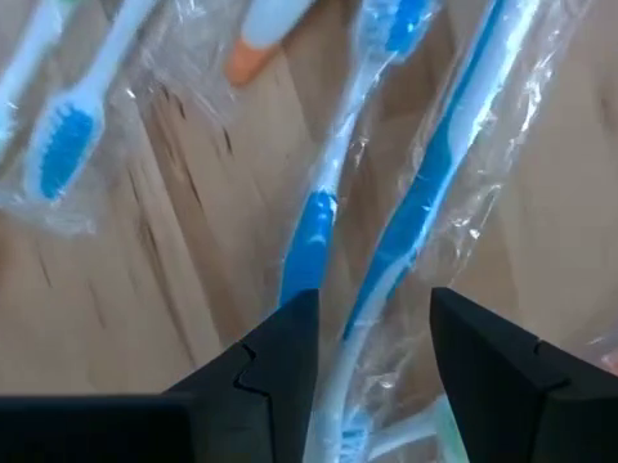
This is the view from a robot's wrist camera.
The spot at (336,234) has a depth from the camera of 11.3 cm.
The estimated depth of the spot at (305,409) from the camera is 8.5 cm.
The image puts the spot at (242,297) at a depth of 11.9 cm.
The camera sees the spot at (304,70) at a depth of 10.8 cm.
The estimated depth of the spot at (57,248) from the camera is 12.5 cm.
